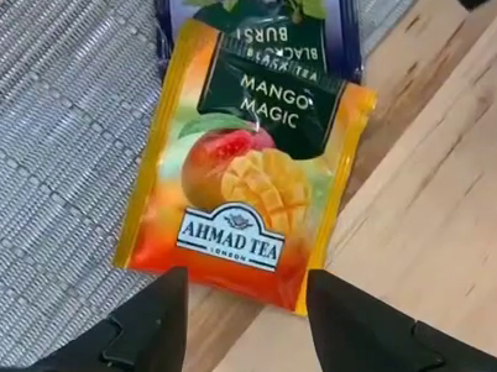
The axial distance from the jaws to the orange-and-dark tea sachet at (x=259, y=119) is 28 millimeters.
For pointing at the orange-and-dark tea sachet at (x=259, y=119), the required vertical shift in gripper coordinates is up.
